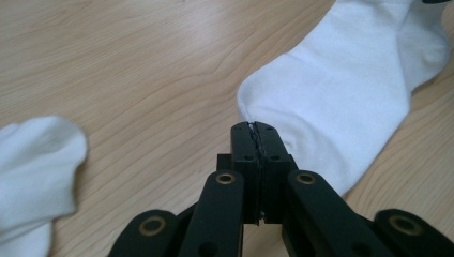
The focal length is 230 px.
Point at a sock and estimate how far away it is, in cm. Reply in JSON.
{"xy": [330, 93], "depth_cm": 13.8}
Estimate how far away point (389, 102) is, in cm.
13.6
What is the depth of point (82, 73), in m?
0.187
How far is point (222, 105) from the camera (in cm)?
16.9
